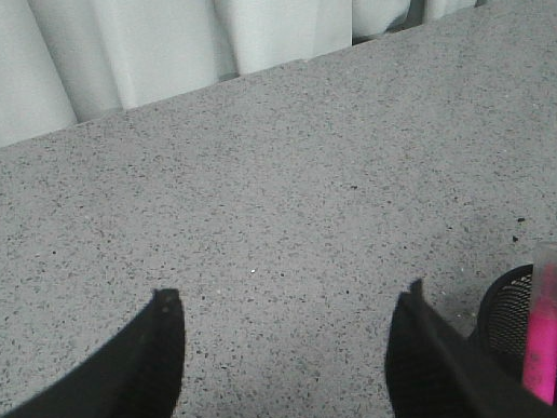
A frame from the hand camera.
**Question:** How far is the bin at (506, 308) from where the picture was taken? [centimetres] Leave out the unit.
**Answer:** 26.4

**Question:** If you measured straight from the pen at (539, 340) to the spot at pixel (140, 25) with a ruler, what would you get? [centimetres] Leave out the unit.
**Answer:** 34.2

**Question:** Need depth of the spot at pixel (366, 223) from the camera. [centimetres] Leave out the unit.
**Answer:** 39.8

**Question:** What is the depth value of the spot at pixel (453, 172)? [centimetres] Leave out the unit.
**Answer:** 43.5

